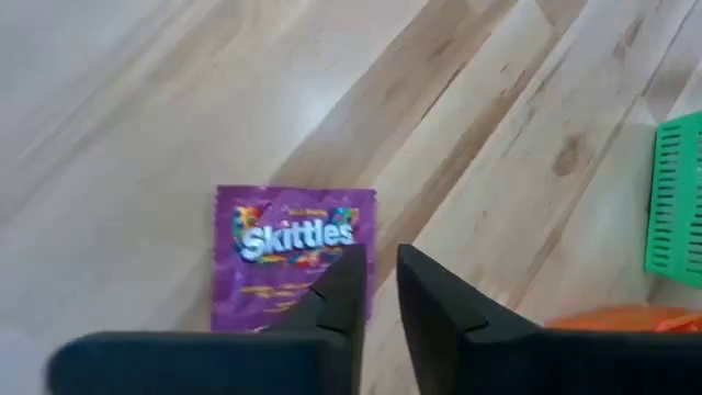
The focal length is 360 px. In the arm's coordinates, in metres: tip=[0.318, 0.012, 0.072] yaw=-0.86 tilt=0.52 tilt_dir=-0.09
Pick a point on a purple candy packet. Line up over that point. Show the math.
Purple candy packet: pixel (287, 252)
Spot straight below the gripper: (314, 238)
Gap right in the picture ≈ -0.014 m
Gap up in the picture ≈ -0.006 m
Picture right, in the arm's axes = (cos(yaw), sin(yaw)) = (cos(-0.86), sin(-0.86)) = (0.652, -0.758)
Picture up, in the arm's axes = (-sin(yaw), cos(yaw)) = (0.758, 0.652)
Move = gap right × picture right + gap up × picture up = -0.014 × (0.652, -0.758) + (-0.006) × (0.758, 0.652) = (-0.014, 0.007) m
Goal = tip + move = (0.318, 0.012) + (-0.014, 0.007) = (0.304, 0.019) m
Distance to move = √((-0.014)² + 0.007²) = 0.016 m
Already lined up (within 0.02 m)? 0.016 < 0.02, so yes
